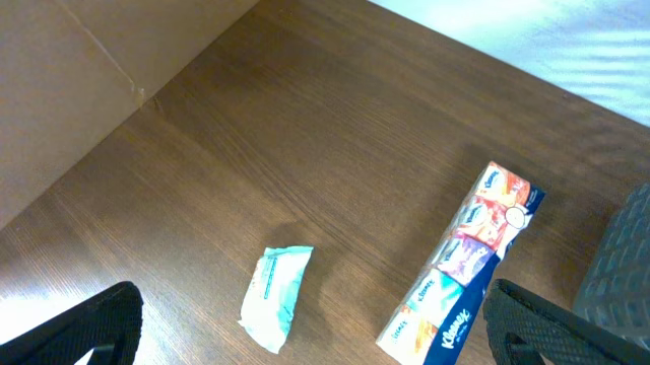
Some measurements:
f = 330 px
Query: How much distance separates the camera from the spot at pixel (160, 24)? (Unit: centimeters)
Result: About 52.4 cm.
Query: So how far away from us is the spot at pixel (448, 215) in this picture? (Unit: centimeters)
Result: That's 45.6 cm.
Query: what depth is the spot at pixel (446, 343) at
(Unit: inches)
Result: 13.5 in.
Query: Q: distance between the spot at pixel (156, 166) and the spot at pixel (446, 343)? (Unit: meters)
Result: ~0.476 m
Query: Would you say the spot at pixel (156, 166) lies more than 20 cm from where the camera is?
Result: Yes.
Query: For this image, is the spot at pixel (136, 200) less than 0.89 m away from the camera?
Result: Yes.
